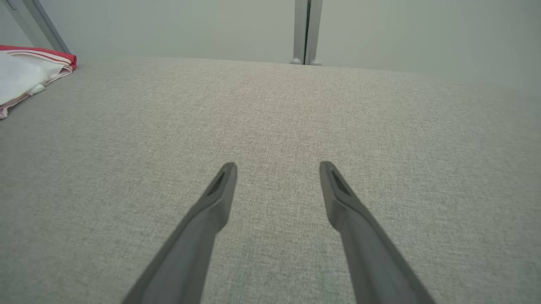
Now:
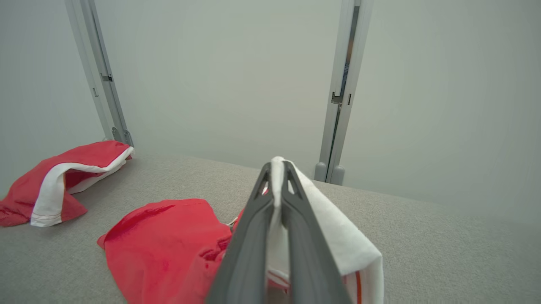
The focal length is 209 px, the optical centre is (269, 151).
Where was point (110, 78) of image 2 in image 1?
out of view
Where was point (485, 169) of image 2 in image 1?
[472, 44]
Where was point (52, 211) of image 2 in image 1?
out of view
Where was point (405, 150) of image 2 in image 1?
[387, 29]
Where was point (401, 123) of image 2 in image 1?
out of view
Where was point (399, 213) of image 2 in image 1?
[372, 77]
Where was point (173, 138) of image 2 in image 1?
[124, 53]
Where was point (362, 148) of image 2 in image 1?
[339, 33]
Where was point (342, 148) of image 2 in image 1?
[317, 36]
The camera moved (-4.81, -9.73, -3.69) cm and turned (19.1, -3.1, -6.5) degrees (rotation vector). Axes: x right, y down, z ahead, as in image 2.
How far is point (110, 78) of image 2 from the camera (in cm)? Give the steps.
In image 1: out of view, so can't triangulate
Depth ≈ 93.3 cm
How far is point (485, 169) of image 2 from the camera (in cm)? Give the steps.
In image 1: (472, 44)
Lens distortion: too large to triangulate
Depth ≈ 61.3 cm
